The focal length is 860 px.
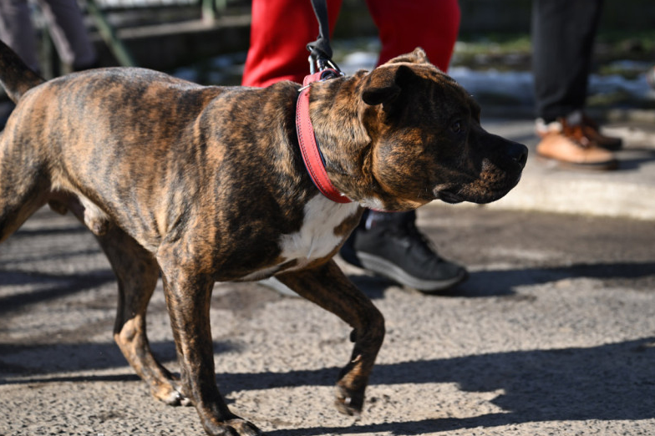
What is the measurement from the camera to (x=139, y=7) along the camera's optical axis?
961 cm

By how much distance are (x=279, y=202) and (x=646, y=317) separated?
5.95 feet

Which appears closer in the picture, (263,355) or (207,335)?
(207,335)

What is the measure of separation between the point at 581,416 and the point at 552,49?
293 centimetres

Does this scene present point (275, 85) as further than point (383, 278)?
No

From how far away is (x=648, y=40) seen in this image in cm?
992

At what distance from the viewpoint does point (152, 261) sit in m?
3.02

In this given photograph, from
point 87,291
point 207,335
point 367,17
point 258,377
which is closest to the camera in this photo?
point 207,335

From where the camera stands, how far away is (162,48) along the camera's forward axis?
29.3ft

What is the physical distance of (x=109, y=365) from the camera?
3163 mm

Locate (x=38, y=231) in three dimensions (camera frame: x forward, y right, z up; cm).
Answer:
(481, -160, -8)

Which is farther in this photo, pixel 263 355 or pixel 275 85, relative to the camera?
pixel 263 355

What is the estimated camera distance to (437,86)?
2368 millimetres

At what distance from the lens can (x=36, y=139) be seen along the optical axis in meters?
2.70

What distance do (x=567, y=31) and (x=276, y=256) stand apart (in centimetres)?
325

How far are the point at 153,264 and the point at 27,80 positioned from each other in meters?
0.75

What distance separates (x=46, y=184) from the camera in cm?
275

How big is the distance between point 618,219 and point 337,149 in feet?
9.70

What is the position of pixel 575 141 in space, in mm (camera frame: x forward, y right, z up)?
(5130, 1500, 463)

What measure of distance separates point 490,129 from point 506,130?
0.12 meters

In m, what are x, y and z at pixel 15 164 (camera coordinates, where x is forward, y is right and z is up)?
(2.69, -0.97, 0.17)

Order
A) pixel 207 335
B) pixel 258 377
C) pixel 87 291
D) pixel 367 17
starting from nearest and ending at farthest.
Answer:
pixel 207 335
pixel 258 377
pixel 87 291
pixel 367 17

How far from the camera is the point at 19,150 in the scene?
106 inches
